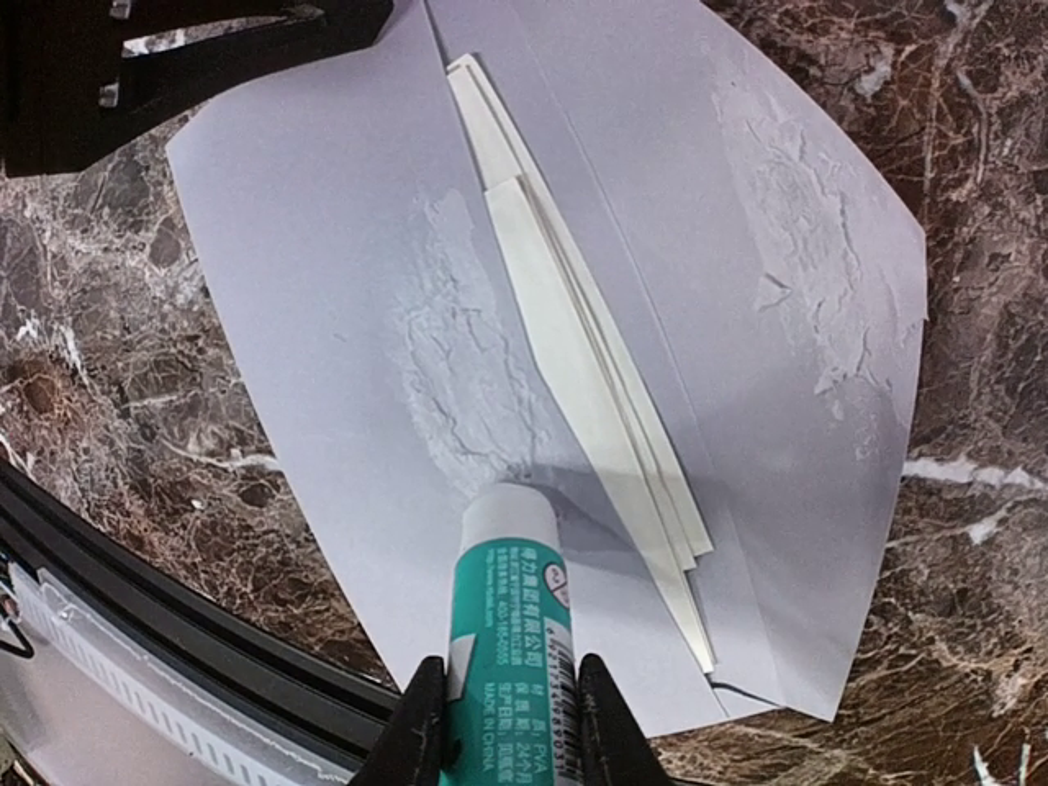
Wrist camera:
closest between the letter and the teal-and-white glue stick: the teal-and-white glue stick
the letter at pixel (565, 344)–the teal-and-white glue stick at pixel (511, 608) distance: 0.057 meters
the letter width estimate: 0.019 meters
